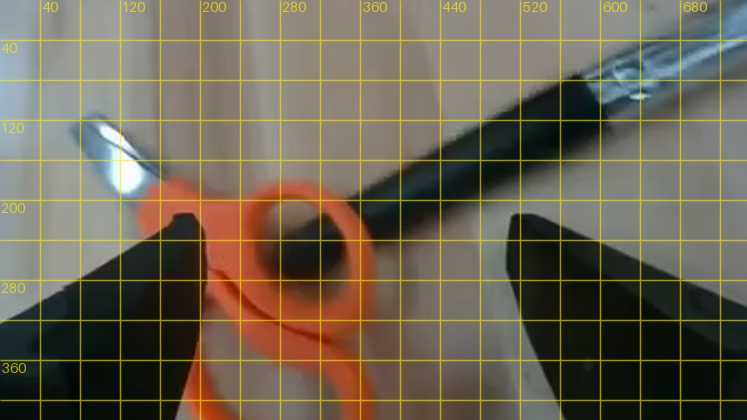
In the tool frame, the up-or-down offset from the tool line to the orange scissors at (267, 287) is 16 mm down.
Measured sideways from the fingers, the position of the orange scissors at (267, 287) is 20 mm left.
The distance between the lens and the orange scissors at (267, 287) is 122 mm.
